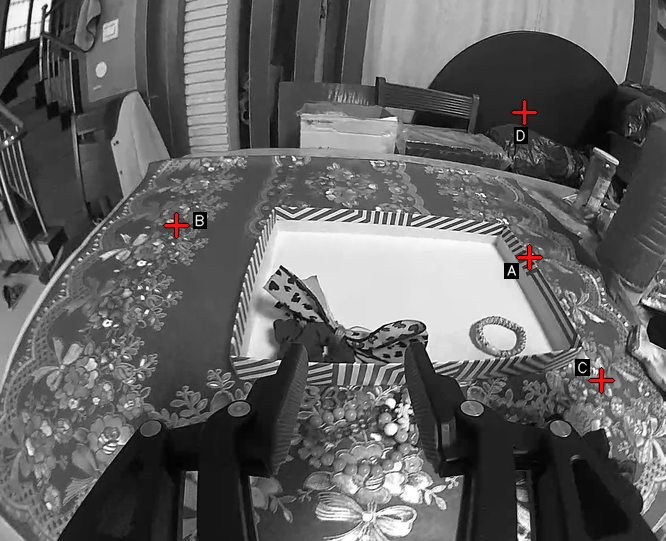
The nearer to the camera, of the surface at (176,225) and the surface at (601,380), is the surface at (601,380).
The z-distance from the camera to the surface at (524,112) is 99.8 centimetres.
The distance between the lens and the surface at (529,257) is 33.2 centimetres.
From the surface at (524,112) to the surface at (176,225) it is 135.7 centimetres.
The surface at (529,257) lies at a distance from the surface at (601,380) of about 18.5 centimetres.
